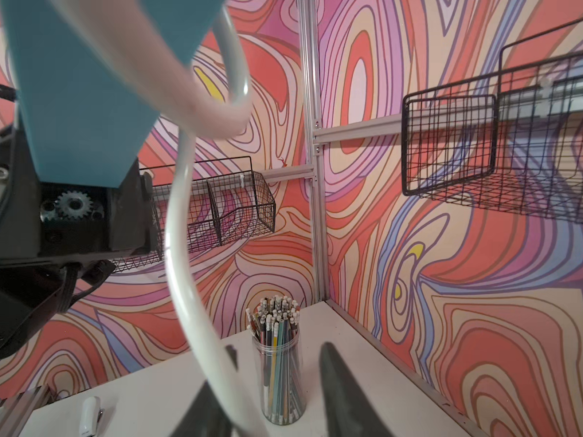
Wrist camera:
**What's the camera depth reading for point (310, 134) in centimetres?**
~67.5 cm

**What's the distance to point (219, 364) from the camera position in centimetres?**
~6.5 cm

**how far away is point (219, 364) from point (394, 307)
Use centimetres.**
~56.3 cm

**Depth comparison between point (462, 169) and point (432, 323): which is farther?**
point (432, 323)

